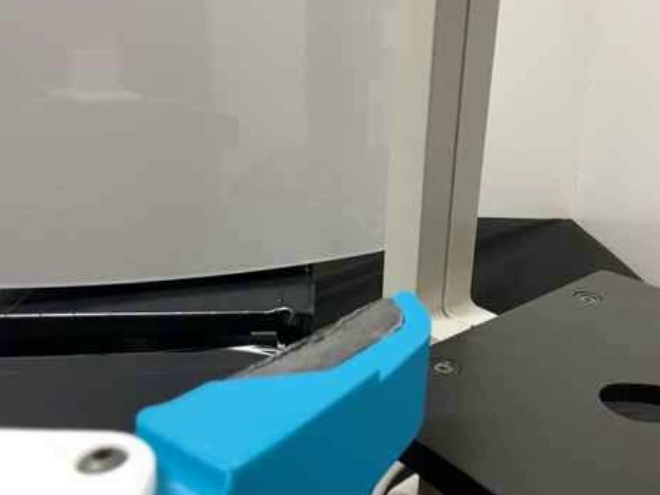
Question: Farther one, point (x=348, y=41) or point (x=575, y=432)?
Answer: point (x=348, y=41)

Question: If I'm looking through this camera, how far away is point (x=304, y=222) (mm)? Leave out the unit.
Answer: 381

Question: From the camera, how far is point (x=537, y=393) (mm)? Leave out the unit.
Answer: 223

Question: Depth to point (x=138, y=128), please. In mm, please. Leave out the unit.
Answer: 332

